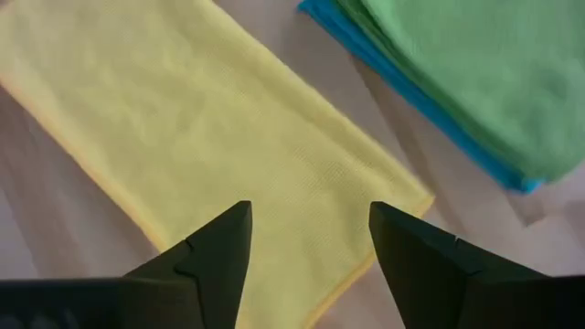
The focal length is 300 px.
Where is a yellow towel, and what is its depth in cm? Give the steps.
Location: (189, 122)
Edges: (120, 204), (268, 52)
Size in the image = sqrt((268 - 120)^2 + (204 - 52)^2) = 212 px
Actual size: about 14.4 cm
Distance = focal length * actual size / size in the image = 300 * 14.4 / 212 = 20.4 cm
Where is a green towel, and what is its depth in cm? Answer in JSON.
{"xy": [488, 53], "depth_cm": 17.6}
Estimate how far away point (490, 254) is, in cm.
6.8
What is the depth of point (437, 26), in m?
0.18
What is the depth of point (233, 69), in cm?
20.7
